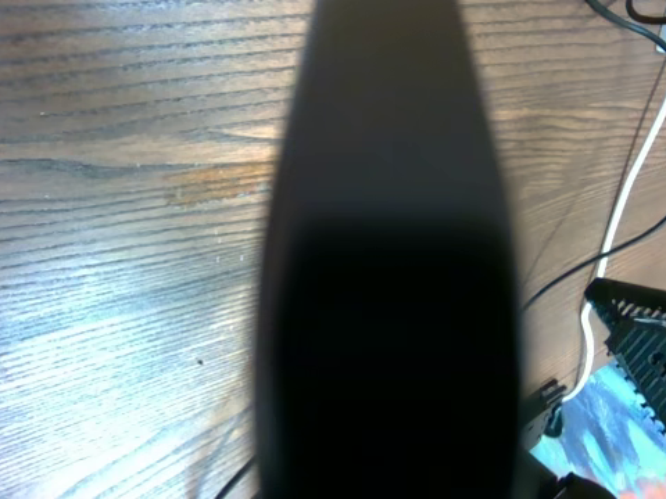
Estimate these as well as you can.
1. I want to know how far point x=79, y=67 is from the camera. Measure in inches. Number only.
6.6
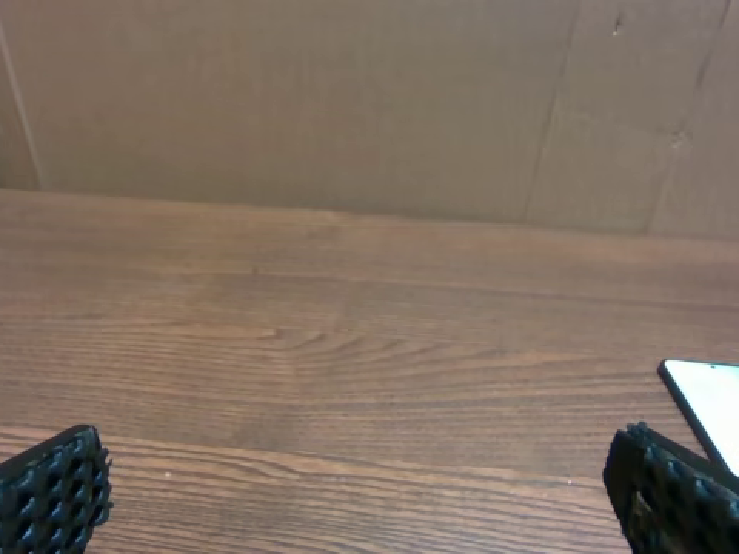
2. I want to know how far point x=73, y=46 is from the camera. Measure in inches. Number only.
22.0
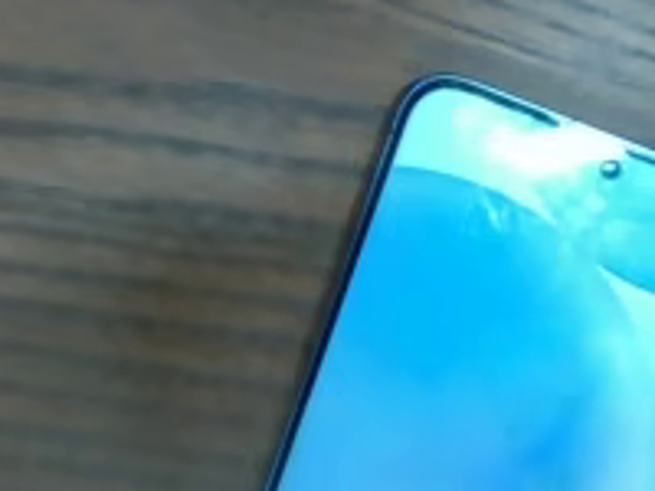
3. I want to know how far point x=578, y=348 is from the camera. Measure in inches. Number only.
7.2
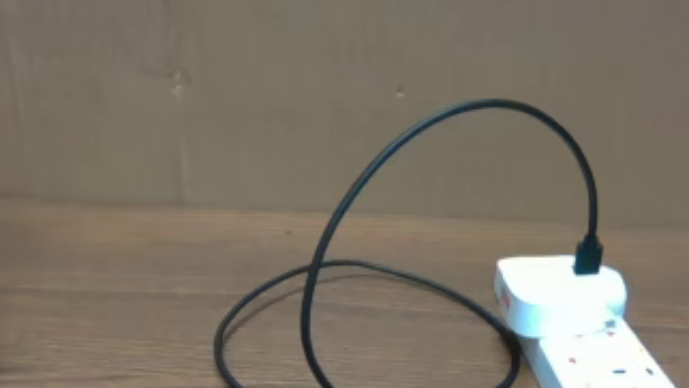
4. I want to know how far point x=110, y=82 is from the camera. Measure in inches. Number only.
23.6
